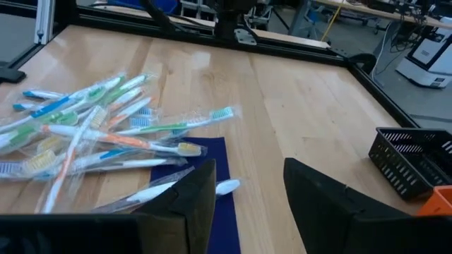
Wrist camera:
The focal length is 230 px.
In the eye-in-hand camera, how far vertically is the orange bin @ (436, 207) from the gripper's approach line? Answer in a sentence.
Looking through the wrist camera, the vertical separation between the gripper's forward line and the orange bin @ (436, 207) is 128 mm down.
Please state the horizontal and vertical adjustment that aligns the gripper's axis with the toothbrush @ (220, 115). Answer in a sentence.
In the gripper's frame, pointing the fingers straight at the toothbrush @ (220, 115) calls for a shift of 20 mm left and 40 mm down.
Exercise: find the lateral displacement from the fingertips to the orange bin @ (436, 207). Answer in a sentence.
To line the gripper up with the orange bin @ (436, 207), it needs to move 240 mm right.
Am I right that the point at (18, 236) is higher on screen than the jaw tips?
No.
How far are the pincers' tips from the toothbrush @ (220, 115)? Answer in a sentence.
The Euclidean distance from the gripper fingertips to the toothbrush @ (220, 115) is 214 mm.
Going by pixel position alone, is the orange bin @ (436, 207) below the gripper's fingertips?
Yes.
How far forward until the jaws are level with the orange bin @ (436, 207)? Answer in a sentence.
Only counting the approach direction, the orange bin @ (436, 207) is forward of the fingertip plane by 126 mm.
